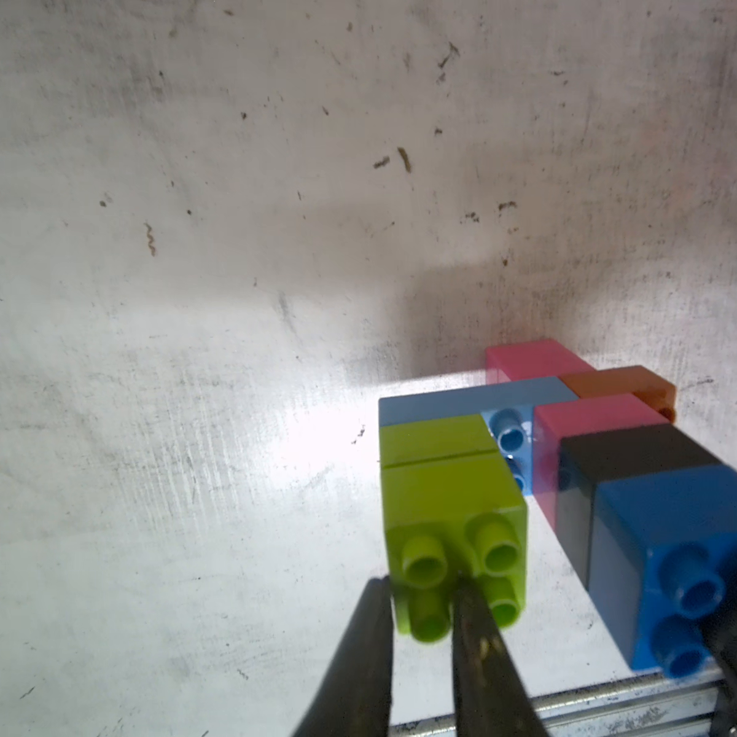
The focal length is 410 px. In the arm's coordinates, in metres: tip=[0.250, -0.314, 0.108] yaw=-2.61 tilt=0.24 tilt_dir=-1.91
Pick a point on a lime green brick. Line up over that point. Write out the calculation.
Lime green brick: at (454, 436)
Where the gripper would land: (422, 600)
Offset right in the picture ≈ 0.015 m
Offset up in the picture ≈ 0.025 m
Picture right, in the arm's axes = (cos(yaw), sin(yaw)) = (cos(-2.61), sin(-2.61)) = (-0.862, -0.507)
Picture up, in the arm's axes = (-sin(yaw), cos(yaw)) = (0.507, -0.862)
Move = offset right · picture right + offset up · picture up = 0.015 · (-0.862, -0.507) + 0.025 · (0.507, -0.862) = (0.000, -0.029) m
Target = tip + move = (0.250, -0.314) + (0.000, -0.029) = (0.250, -0.343) m
Length of the move = √(0.000² + (-0.029)²) = 0.029 m
Lined up already (within 0.02 m)? 0.029 ≥ 0.02, so no
